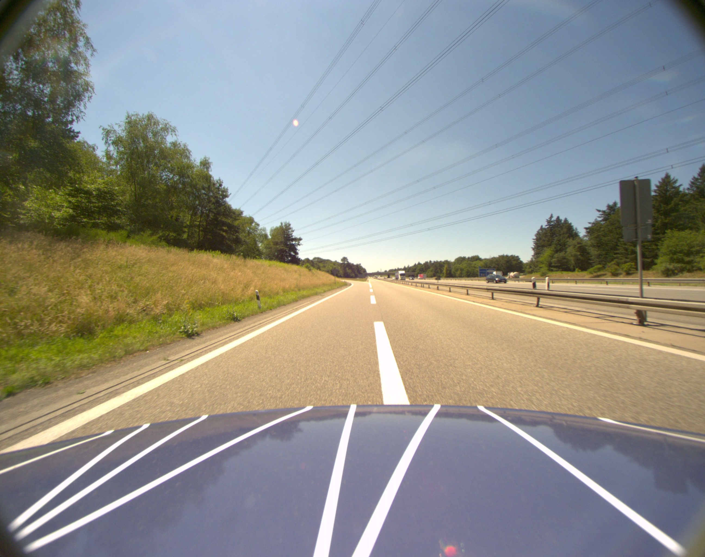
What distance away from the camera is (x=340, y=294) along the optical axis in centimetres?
2498

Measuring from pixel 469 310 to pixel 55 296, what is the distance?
13901 millimetres

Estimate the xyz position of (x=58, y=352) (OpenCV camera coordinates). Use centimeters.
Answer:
(-561, 135, 470)

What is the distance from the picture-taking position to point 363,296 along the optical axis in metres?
20.7

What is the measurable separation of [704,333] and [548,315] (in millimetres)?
3386

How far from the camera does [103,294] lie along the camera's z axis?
7455 mm

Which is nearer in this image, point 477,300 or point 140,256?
point 140,256

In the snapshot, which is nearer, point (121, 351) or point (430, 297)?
point (121, 351)

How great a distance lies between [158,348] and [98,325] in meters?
2.07

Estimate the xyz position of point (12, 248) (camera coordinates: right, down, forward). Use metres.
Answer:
(-10.92, -1.04, 7.91)

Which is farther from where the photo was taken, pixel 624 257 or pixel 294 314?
pixel 624 257

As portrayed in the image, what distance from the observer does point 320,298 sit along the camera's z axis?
805 inches

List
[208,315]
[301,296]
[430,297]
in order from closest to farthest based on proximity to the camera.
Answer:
1. [208,315]
2. [430,297]
3. [301,296]

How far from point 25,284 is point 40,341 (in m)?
2.62

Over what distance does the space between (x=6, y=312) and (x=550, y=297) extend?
15.9 m

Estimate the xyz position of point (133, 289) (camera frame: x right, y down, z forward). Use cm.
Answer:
(-763, 28, 859)

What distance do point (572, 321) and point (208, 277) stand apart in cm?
1622

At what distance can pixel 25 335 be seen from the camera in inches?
205

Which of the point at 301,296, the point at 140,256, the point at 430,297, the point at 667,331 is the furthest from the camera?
the point at 301,296

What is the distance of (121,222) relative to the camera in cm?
2157

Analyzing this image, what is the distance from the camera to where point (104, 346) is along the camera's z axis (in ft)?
19.0

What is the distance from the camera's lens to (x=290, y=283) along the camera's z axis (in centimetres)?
2424

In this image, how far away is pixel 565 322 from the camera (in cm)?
801
